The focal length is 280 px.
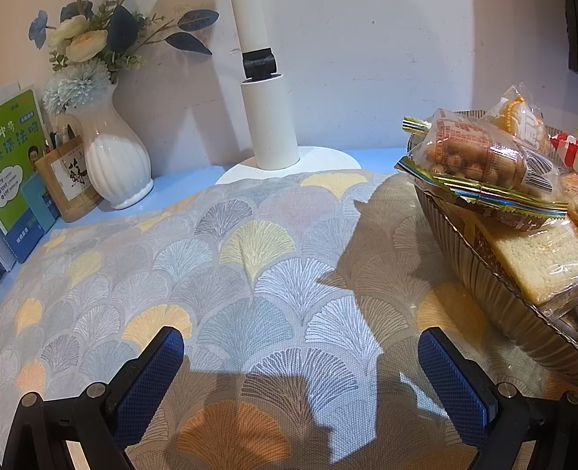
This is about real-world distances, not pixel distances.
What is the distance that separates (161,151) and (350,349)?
0.38 meters

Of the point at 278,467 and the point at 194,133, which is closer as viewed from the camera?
the point at 278,467

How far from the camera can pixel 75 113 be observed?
0.24 meters

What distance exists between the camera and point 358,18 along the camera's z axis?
9.33 inches

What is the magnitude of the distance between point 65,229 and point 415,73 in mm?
529

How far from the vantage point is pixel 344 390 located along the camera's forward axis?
13.0cm

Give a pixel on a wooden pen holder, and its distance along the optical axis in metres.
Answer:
(69,182), 0.335 metres

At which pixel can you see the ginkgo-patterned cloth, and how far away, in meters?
(223, 255), 0.210 meters

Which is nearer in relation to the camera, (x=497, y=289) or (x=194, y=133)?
(x=497, y=289)

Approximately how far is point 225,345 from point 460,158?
164mm

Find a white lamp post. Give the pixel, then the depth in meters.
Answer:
(257,65), 0.238 meters

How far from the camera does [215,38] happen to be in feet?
0.87

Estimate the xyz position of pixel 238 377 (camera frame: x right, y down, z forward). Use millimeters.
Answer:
(-30, 82, 144)

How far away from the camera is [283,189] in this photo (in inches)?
9.63

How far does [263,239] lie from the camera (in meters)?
0.21

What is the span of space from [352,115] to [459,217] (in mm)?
250

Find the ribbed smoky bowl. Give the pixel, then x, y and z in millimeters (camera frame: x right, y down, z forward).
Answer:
(517, 318), at (99, 35, 86)

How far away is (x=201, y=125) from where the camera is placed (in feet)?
1.15

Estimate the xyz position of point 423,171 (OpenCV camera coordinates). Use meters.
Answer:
(0.055, -0.027, 0.102)

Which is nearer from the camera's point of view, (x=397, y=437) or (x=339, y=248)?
(x=397, y=437)

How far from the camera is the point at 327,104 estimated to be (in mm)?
317
